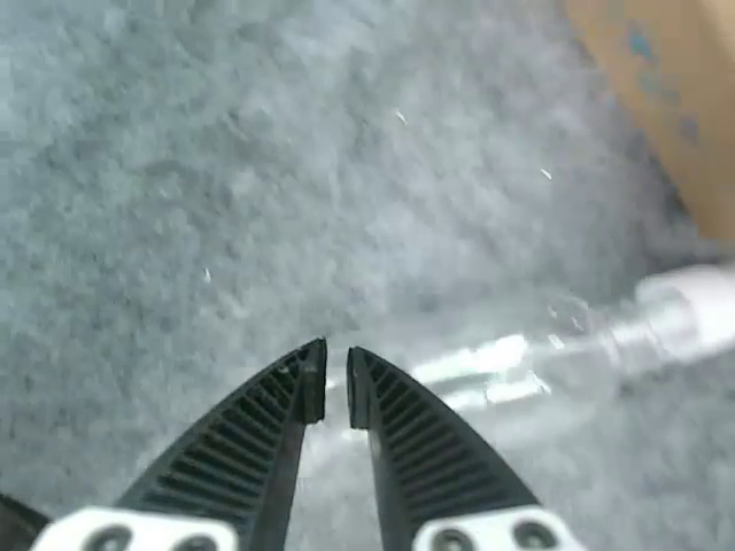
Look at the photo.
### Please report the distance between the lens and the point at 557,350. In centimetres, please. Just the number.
16.4

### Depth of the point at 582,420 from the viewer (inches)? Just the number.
6.7

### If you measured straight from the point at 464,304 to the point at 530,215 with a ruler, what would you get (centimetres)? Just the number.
3.3

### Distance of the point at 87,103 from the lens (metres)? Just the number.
0.144

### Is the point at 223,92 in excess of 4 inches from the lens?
yes

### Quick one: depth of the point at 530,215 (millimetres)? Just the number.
153

